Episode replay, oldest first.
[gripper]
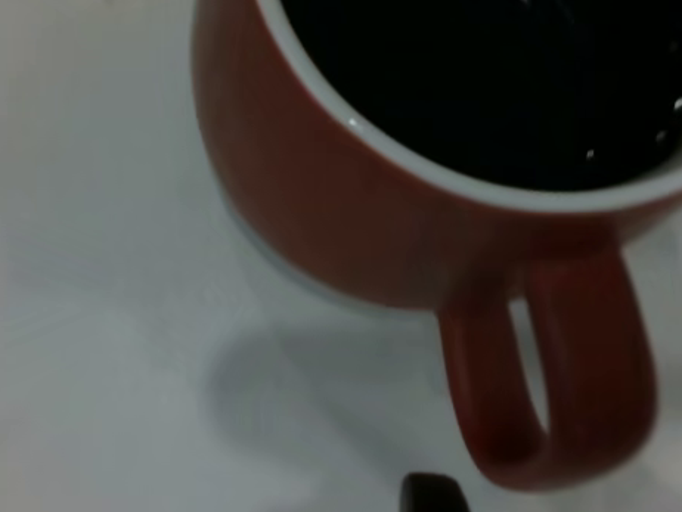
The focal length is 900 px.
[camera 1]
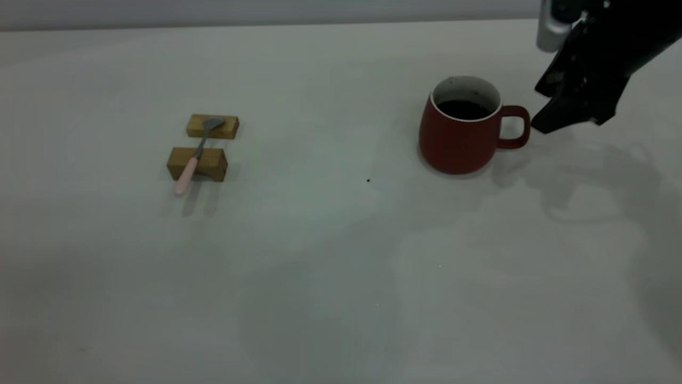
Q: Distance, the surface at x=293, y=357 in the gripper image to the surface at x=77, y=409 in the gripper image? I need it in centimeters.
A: ~5.2 centimeters
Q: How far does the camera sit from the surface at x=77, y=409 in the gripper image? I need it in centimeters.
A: ~20.7 centimeters
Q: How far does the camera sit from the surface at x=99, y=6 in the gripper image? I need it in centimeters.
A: ~22.0 centimeters
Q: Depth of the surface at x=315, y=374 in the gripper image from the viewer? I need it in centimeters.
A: ~21.6 centimeters
